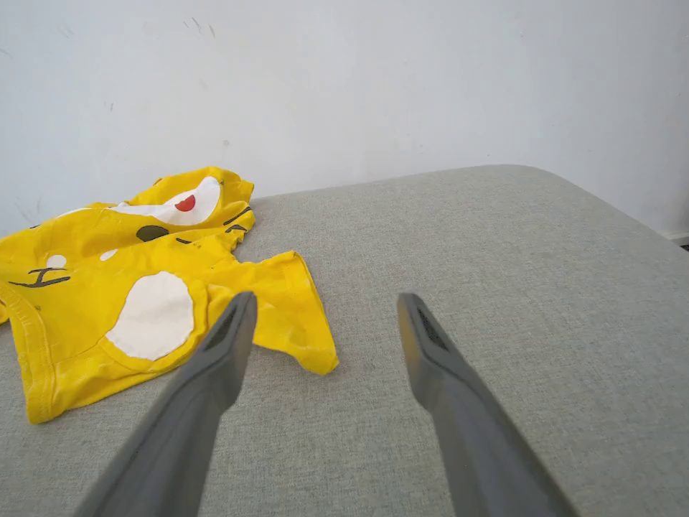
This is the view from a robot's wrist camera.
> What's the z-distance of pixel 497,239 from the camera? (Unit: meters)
~0.310 m
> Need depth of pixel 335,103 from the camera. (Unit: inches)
~21.0 in
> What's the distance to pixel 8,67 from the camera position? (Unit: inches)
~17.9 in
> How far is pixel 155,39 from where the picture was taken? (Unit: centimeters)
~46.3 cm
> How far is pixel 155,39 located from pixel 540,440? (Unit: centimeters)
~60.0 cm
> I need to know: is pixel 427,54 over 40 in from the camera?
no
